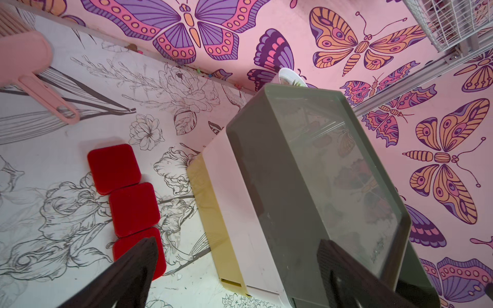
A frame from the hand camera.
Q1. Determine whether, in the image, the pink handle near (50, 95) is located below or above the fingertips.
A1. Above.

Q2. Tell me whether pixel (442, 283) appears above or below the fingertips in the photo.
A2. Below.

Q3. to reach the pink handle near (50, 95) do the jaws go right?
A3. No.

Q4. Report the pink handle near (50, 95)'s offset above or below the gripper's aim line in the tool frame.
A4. 44 mm up.

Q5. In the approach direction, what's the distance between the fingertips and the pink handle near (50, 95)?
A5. 186 mm.

